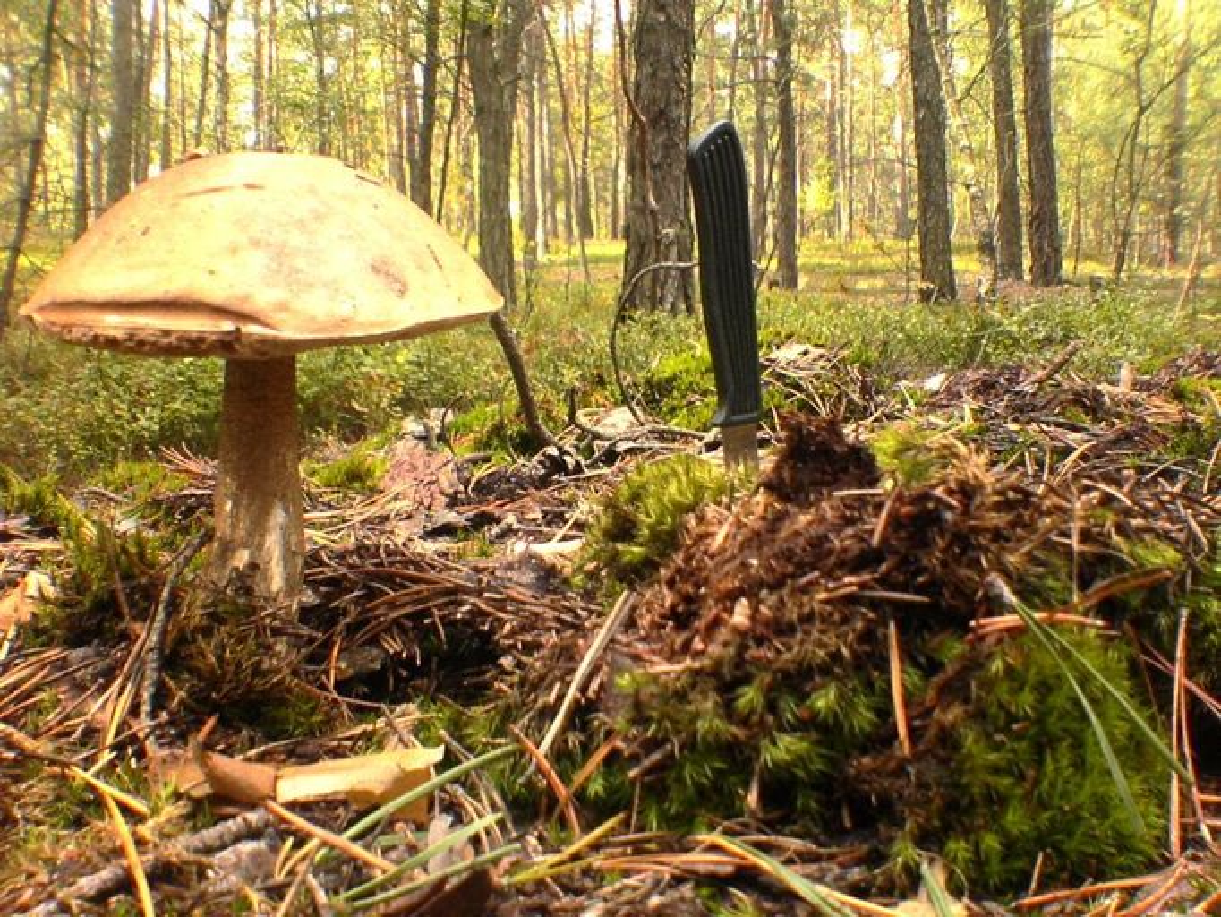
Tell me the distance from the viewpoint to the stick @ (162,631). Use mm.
314 mm.
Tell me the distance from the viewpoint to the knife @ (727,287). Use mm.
351 mm.
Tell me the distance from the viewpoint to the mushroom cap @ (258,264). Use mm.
301 mm.
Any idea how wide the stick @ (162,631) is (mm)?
6 mm.
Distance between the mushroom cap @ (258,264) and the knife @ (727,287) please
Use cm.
15.3 cm.
